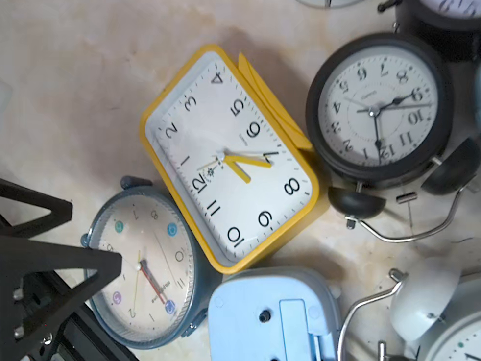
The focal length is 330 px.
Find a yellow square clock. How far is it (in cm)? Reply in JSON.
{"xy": [231, 153], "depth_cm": 25.4}
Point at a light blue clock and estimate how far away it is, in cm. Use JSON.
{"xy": [150, 308], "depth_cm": 27.6}
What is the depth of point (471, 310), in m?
0.171
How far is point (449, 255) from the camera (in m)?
0.216
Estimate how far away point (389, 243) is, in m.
0.231
